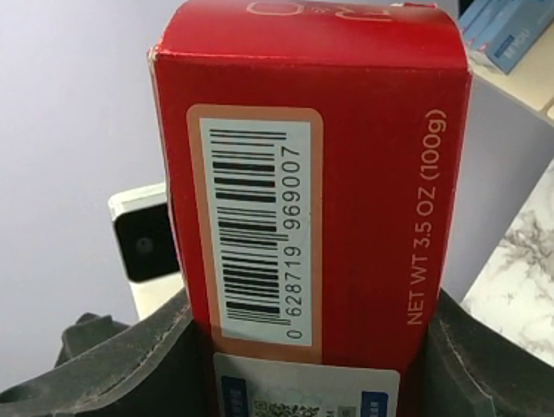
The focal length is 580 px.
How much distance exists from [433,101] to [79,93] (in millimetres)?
672

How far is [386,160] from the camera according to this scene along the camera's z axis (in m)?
0.089

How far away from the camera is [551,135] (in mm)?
812

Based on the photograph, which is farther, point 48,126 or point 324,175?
point 48,126

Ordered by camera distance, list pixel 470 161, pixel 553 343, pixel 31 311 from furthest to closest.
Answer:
pixel 470 161, pixel 31 311, pixel 553 343

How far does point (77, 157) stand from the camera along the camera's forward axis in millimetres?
710

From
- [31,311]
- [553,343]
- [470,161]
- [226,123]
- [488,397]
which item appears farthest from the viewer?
[470,161]

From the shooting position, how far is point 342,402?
0.114 metres

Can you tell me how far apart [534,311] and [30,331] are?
60.7 cm

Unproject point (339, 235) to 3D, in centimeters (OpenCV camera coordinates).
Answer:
(1.0, 0.5, 9.7)

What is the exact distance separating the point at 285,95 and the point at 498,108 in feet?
2.560

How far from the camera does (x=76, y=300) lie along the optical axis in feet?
2.440

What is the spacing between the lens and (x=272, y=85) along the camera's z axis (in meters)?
0.086

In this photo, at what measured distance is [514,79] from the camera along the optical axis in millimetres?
489

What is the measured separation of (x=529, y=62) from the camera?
0.486 m

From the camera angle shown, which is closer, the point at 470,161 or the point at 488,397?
the point at 488,397

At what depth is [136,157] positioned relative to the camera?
2.366 ft

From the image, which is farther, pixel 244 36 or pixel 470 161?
pixel 470 161

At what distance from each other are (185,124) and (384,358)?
0.056 meters

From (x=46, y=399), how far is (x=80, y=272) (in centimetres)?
69.8

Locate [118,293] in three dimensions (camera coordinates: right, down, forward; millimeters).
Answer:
(-195, 106, 749)

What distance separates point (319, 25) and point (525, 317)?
653mm

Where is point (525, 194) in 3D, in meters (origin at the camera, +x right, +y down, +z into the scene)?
(0.366, -0.021, 0.822)
